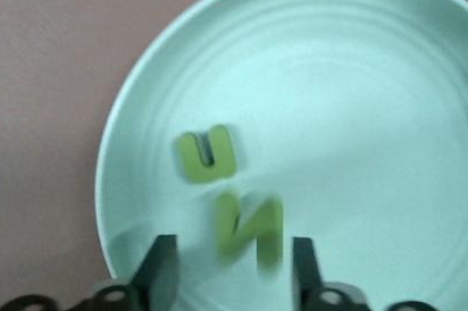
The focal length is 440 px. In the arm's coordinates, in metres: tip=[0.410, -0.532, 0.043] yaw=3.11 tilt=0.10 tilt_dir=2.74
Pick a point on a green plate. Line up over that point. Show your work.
Green plate: pixel (379, 112)
Going straight down, the gripper lands at: (231, 232)
Offset right in the image ≈ 0.071 m
Offset up in the image ≈ 0.052 m
Image right, in the arm's axes = (cos(yaw), sin(yaw)) = (cos(3.11), sin(3.11)) = (-1.000, 0.032)
Image up, in the arm's axes = (-sin(yaw), cos(yaw)) = (-0.032, -1.000)
Move = offset right × image right + offset up × image up = 0.071 × (-1.000, 0.032) + 0.052 × (-0.032, -1.000) = (-0.073, -0.050) m
Target = tip + move = (0.410, -0.532) + (-0.073, -0.050) = (0.337, -0.582) m
Distance to move = √((-0.073)² + (-0.050)²) = 0.088 m
Lined up before moving (within 0.02 m)? 0.088 ≥ 0.02, so no
